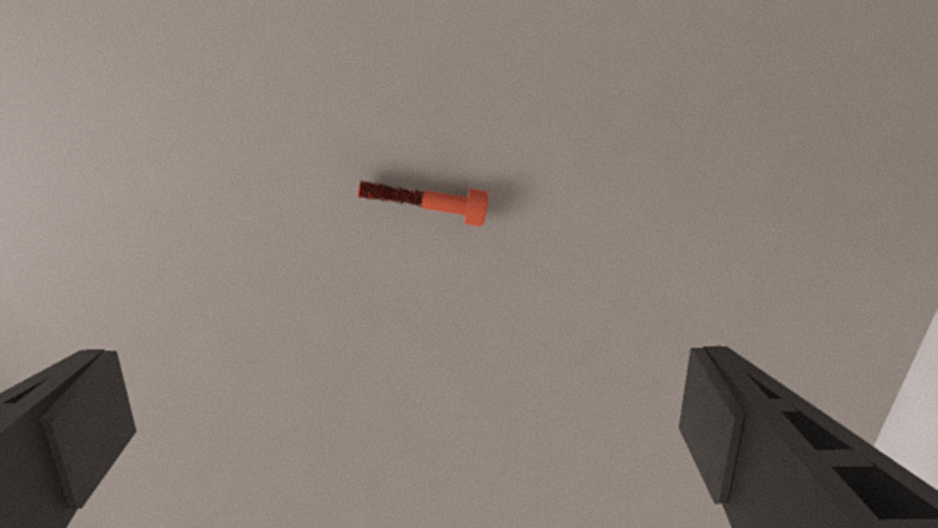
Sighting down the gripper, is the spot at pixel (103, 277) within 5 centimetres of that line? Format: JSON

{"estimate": false}

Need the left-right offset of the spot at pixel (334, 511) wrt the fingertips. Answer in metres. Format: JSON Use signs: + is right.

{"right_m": -0.041}

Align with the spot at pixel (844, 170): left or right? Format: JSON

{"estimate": "right"}

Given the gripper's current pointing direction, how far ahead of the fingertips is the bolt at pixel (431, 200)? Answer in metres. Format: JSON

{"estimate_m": 0.099}

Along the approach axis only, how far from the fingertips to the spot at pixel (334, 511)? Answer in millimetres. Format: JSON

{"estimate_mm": 103}

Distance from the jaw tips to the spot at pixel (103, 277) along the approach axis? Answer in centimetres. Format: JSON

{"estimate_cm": 10.6}

